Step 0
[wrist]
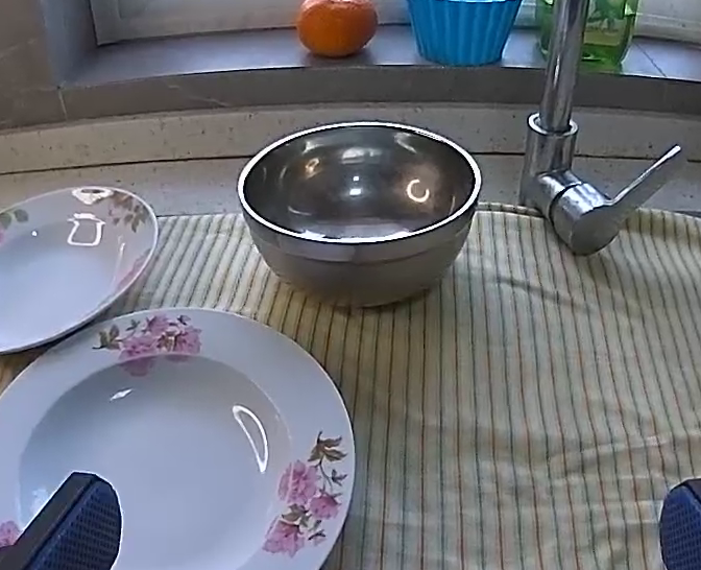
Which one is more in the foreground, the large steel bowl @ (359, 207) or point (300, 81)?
The large steel bowl @ (359, 207)
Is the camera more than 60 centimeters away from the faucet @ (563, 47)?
No
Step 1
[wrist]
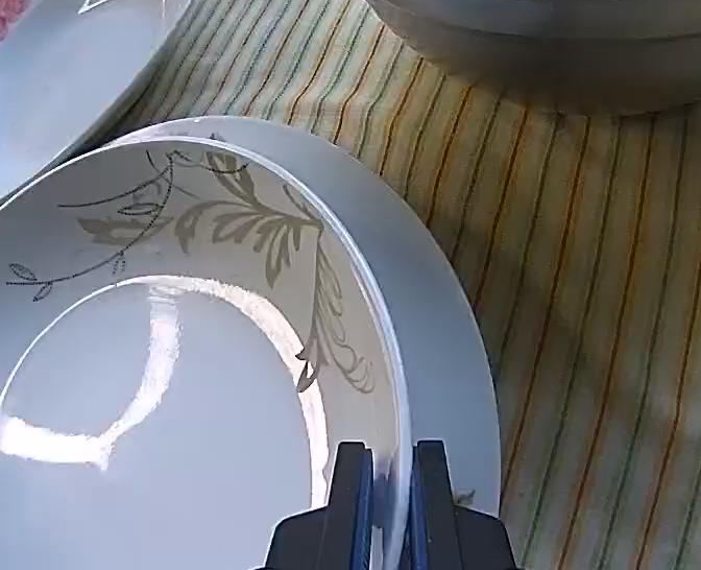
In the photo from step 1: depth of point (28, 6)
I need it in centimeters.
~29.0 centimeters
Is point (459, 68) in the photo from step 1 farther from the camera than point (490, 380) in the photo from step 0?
No
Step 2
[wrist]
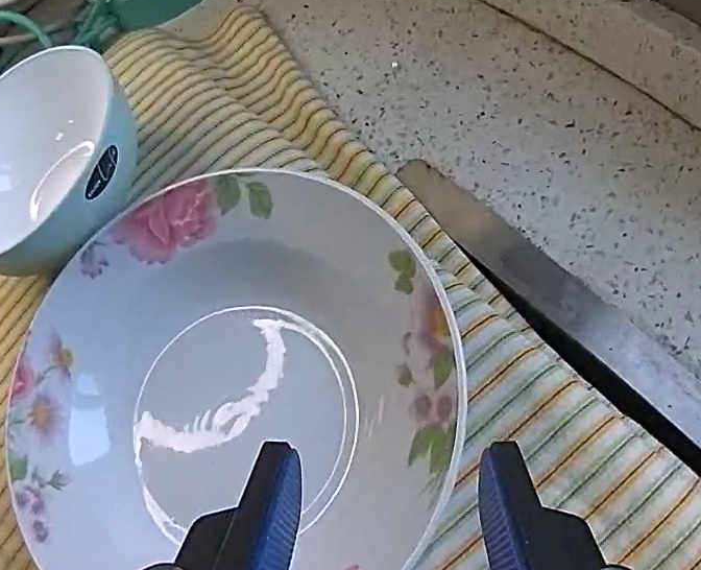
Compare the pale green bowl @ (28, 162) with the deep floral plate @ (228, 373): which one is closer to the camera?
The deep floral plate
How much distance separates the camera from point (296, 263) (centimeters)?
~23.8 centimeters
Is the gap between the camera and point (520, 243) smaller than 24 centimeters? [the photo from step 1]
Yes
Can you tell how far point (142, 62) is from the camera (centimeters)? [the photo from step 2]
~32.9 centimeters
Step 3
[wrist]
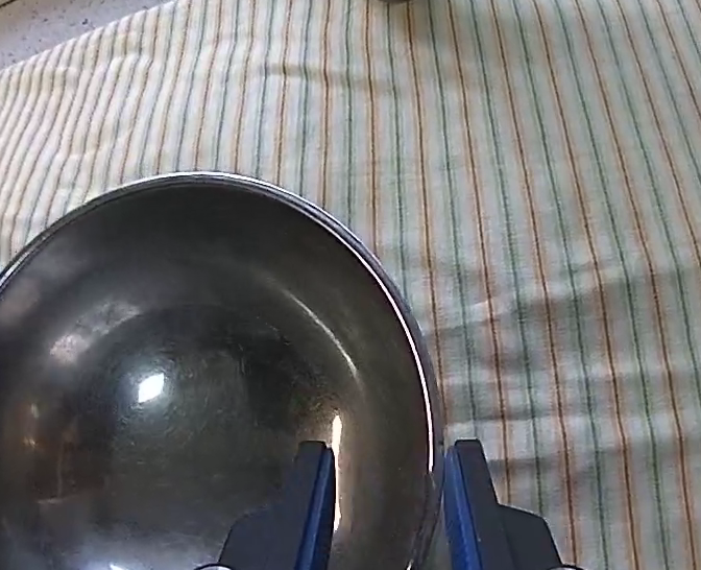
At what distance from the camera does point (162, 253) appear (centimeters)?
~17.6 centimeters
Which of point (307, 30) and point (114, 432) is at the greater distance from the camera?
Point (307, 30)
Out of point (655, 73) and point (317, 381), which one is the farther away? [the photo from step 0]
Point (655, 73)
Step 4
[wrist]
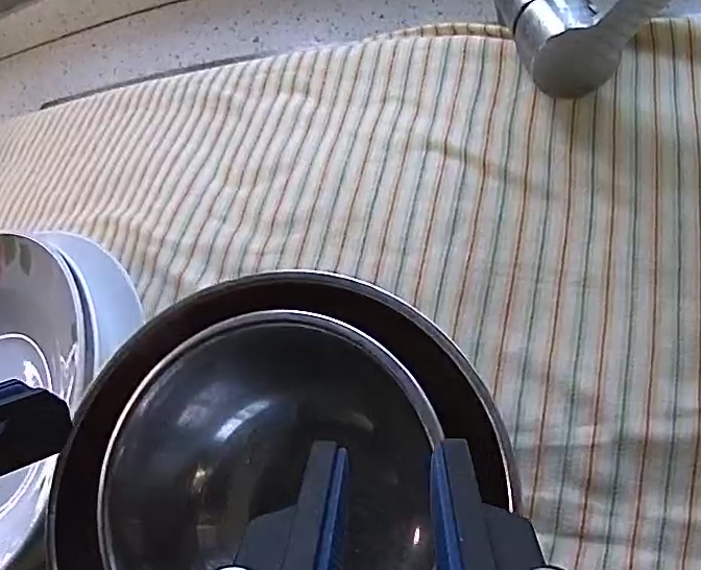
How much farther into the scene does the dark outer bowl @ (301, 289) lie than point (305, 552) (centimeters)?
~10.1 centimeters
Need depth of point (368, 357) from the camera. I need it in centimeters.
~17.3 centimeters
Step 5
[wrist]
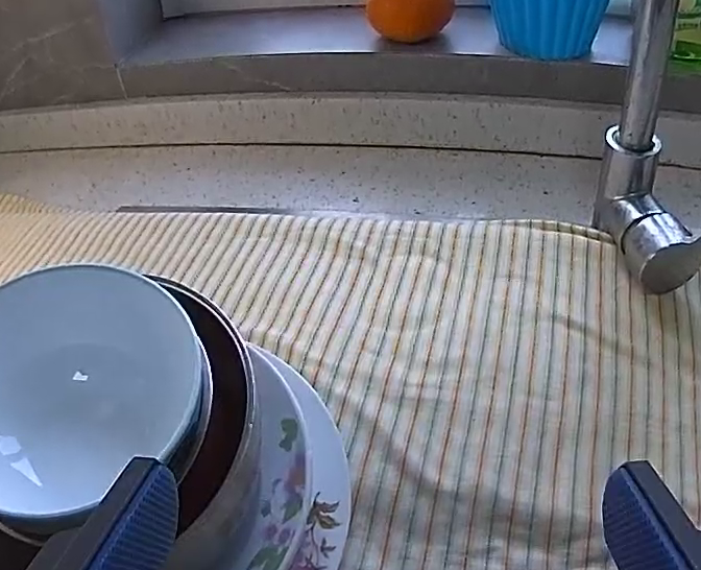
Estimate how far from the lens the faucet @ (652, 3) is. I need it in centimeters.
~29.2 centimeters
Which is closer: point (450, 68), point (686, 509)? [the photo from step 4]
Point (686, 509)
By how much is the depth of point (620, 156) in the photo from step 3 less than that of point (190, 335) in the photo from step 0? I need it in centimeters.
13.5 centimeters
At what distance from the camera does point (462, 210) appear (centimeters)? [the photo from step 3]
~22.7 centimeters
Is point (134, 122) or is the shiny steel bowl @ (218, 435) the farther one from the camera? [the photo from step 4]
Point (134, 122)
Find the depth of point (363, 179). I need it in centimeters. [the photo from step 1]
~15.9 centimeters
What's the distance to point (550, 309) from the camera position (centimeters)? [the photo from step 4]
~23.6 centimeters
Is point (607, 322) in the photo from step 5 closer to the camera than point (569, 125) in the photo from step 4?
No
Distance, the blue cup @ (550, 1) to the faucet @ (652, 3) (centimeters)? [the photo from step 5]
~15.9 centimeters
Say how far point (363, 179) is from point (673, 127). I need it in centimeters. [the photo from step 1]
~9.1 centimeters
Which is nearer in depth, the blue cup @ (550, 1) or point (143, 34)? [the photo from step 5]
The blue cup @ (550, 1)
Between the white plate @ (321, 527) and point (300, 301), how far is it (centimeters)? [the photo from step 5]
~16.1 centimeters
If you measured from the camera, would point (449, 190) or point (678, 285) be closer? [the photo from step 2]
Point (678, 285)
